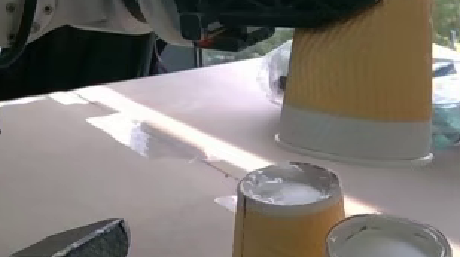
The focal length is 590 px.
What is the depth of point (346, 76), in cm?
25.7
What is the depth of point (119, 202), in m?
0.466
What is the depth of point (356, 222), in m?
0.255
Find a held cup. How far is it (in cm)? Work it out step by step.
Position in the image: (359, 60)
Edge pixels: (291, 56), (432, 60)
Span in the image = √((432 − 291)² + (60 − 56)²) = 141 px
Actual span ≈ 6.4 cm
Distance from the camera = focal length × actual span / span in the image = 590 × 6.4 / 141 = 26.8 cm
